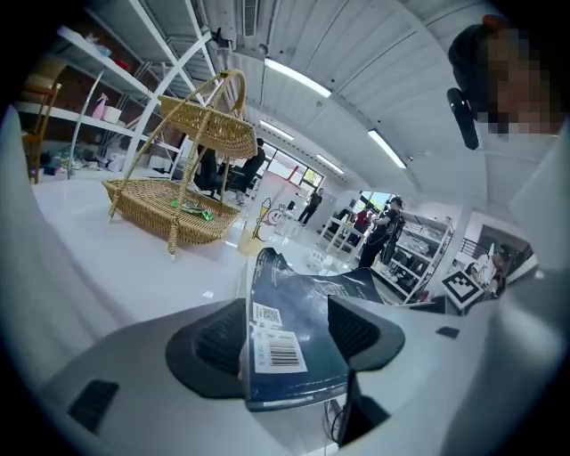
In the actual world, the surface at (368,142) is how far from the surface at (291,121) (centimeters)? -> Approximately 222.2 centimeters.
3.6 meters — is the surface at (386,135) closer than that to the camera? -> Yes.
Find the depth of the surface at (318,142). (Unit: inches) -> Approximately 139.6 inches.
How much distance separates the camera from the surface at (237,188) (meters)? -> Approximately 1.818 meters.
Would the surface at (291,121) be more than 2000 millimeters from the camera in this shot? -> Yes.
